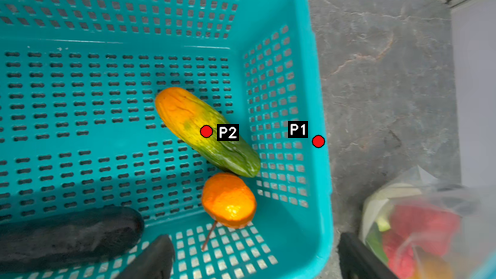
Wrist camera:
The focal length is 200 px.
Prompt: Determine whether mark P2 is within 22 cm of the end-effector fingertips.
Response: Yes

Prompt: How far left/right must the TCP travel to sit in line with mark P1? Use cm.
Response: Right by 6.3 cm

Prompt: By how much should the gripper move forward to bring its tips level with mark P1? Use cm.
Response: 9.8 cm

